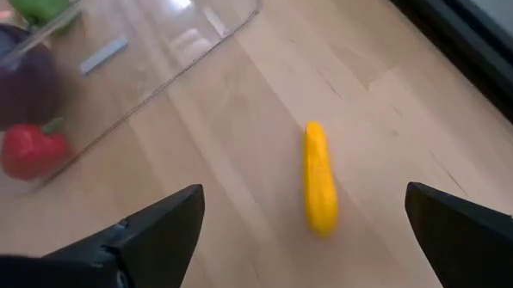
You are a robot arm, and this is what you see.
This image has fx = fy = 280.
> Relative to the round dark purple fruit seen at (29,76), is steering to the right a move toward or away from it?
Away from
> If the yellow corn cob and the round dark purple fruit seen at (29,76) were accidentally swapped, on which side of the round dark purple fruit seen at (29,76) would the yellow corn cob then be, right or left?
Left
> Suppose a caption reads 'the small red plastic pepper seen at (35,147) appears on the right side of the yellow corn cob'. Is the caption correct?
No
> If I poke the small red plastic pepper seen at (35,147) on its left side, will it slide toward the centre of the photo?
Yes
